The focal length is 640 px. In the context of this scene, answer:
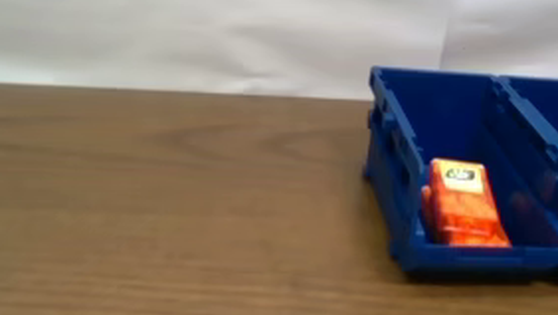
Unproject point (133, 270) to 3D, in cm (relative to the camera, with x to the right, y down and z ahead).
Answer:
(-8.7, 6.8, 38.4)

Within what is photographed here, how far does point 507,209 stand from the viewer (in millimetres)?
436

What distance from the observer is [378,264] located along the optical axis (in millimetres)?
408

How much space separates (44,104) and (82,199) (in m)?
0.17

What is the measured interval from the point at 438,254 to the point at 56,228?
24.1cm

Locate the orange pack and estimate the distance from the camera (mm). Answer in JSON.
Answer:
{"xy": [467, 201], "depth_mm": 396}

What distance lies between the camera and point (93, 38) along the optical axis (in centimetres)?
59.6

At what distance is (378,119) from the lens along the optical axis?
0.46 meters

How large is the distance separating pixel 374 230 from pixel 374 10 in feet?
0.79

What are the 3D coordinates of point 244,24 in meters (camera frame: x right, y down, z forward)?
(-0.031, -0.121, 0.594)

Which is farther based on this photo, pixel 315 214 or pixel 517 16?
pixel 517 16

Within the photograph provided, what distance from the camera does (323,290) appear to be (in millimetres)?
382

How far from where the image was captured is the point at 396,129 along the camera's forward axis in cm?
41.4

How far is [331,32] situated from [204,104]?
13.5 centimetres

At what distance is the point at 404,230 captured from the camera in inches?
15.55

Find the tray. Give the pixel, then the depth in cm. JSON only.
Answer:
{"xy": [410, 153], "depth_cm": 39.0}

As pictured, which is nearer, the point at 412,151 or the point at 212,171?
the point at 412,151

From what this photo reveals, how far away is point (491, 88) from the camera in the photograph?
0.48 m

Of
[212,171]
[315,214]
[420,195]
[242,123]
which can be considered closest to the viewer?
[420,195]
